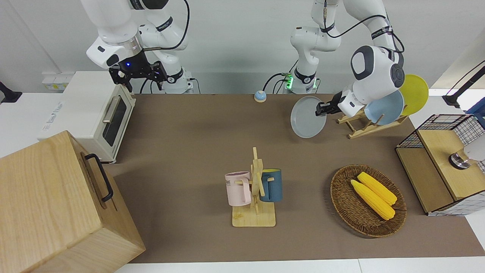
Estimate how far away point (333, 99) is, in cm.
87.7
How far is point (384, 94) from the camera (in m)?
0.729
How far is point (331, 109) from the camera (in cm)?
90.7
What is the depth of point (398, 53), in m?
0.776
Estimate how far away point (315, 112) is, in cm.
98.9
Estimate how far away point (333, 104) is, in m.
0.874
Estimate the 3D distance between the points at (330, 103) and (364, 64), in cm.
19.2
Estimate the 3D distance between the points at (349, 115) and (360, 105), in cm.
5.1
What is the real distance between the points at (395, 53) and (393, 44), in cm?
5.0
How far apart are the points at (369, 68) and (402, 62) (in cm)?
14.9
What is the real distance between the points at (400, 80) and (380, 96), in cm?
6.9
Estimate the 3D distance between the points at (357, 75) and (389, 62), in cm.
9.2
